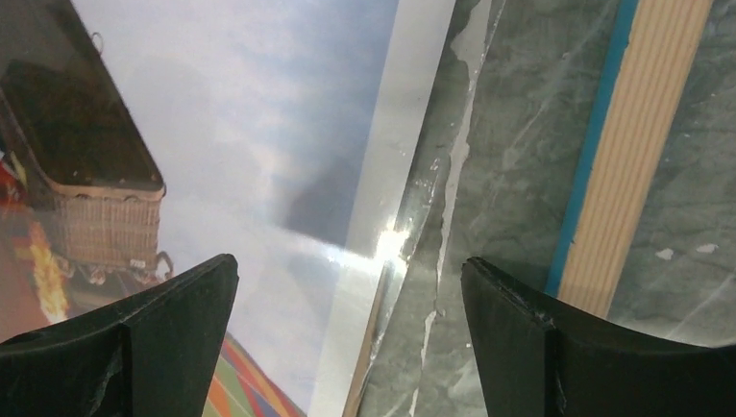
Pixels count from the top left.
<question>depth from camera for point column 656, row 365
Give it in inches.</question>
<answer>Approximately 2.0 inches</answer>
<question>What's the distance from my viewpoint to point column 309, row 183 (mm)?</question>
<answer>Approximately 161 millimetres</answer>
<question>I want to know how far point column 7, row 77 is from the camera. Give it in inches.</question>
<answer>Approximately 7.6 inches</answer>
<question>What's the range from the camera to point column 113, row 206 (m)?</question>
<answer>Approximately 0.199 metres</answer>
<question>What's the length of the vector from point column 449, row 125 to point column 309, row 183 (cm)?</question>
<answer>Approximately 5.7 centimetres</answer>
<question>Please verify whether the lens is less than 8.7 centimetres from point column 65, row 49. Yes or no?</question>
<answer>No</answer>
